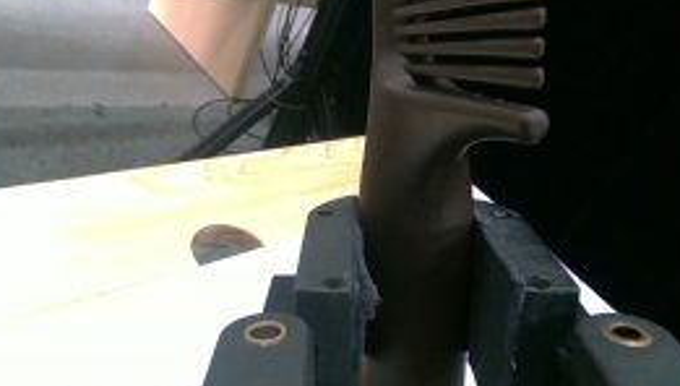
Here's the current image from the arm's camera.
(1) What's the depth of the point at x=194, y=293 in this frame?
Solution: 28.4 cm, roughly.
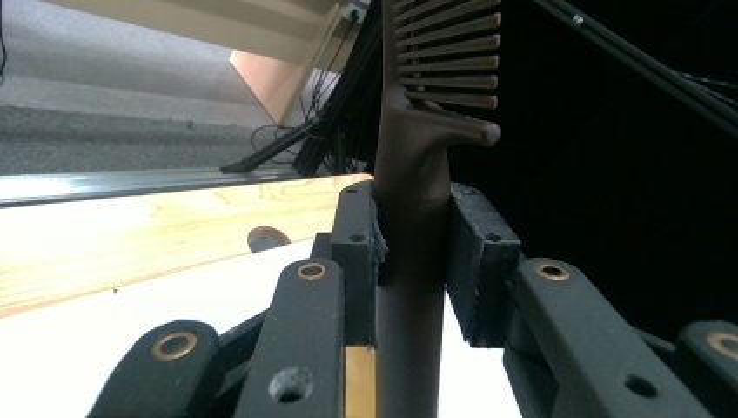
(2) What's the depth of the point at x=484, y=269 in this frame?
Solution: 7.9 cm, roughly.
